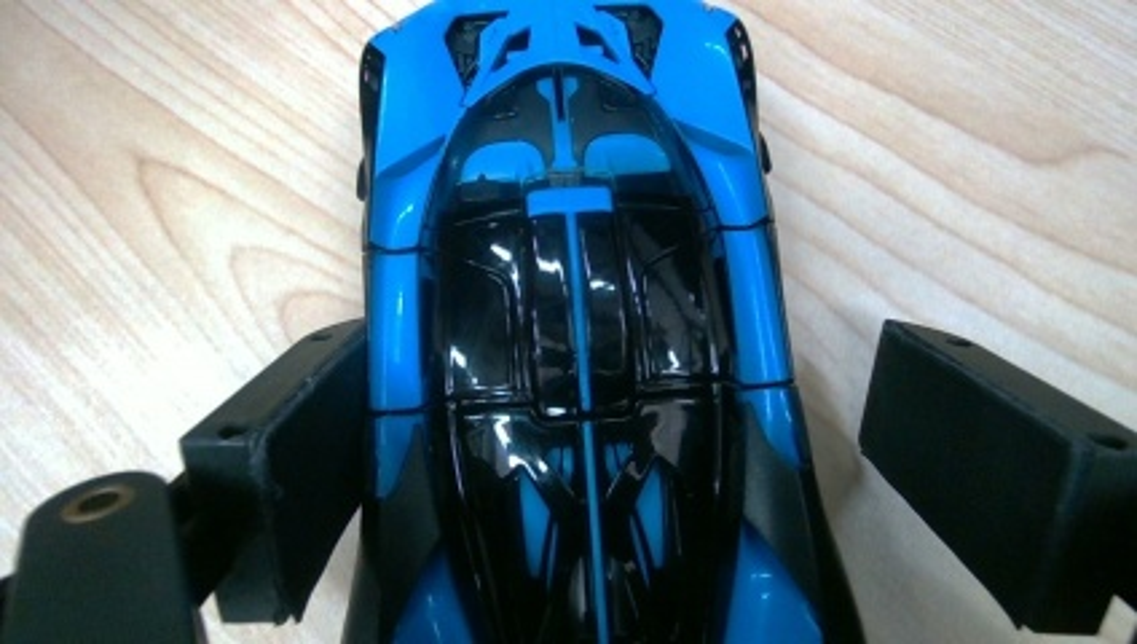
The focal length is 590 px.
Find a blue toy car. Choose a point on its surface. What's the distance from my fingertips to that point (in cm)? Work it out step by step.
Where the fingertips would meet: pixel (613, 355), depth ~ 11.2 cm
Blue toy car: pixel (593, 505), depth ~ 7.1 cm
Ahead = object depth - fingertip depth = 7.1 - 11.2 = -4.1 cm
Right of the fingertips ~ -0.6 cm
Down from the fingertips ~ 1.6 cm
Straight-line distance = sqrt(ahead**2 + right**2 + down**2) = sqrt((-4.1)**2 + (-0.6)**2 + 1.6**2) = 4.4 cm
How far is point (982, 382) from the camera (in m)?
0.068
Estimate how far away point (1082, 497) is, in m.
0.057
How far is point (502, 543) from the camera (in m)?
0.071
